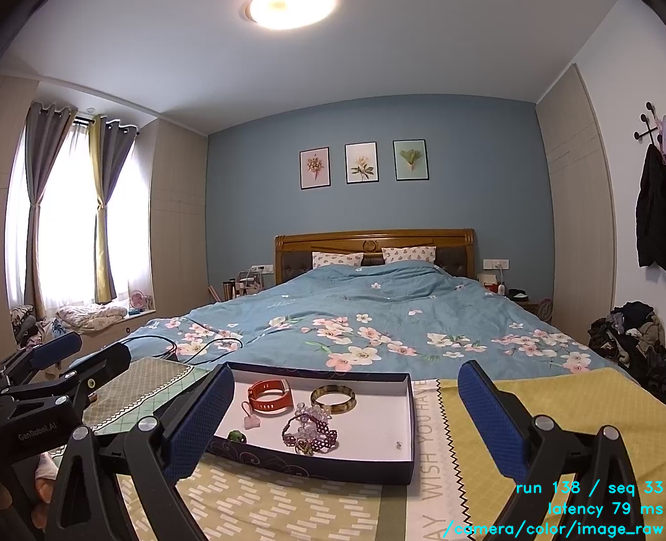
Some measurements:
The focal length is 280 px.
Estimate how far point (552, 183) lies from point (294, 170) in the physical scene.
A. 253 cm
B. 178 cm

A. 253 cm

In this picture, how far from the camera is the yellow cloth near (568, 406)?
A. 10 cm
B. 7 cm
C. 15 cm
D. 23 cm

D. 23 cm

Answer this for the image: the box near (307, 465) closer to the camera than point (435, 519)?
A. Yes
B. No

B. No

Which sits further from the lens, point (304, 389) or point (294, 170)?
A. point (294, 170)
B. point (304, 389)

A. point (294, 170)

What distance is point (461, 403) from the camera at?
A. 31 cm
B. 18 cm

A. 31 cm

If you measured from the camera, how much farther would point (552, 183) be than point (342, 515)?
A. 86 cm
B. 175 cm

B. 175 cm

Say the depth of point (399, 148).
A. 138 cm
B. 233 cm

B. 233 cm

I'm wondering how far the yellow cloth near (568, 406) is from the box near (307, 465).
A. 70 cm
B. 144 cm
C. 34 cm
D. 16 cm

C. 34 cm

